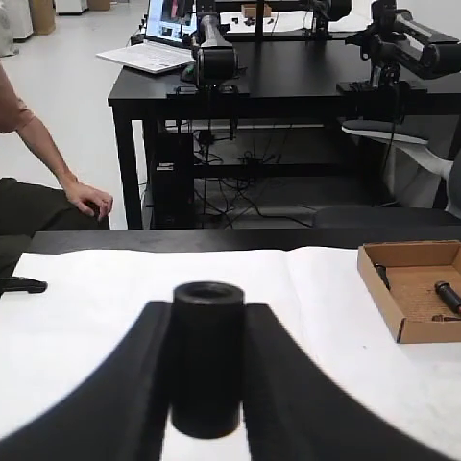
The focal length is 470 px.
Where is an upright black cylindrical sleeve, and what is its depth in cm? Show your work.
Pixel: (207, 379)
Opposite edges: (206, 438), (208, 282)
Size in pixels = √((208 − 206)² + (438 − 282)²) = 156 px
True size ≈ 3.6 cm
Depth = focal length × true size / size in pixels = 470 × 3.6 / 156 = 10.8 cm
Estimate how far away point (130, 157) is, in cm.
153.1
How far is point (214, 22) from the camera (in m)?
1.309
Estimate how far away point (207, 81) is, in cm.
119.6
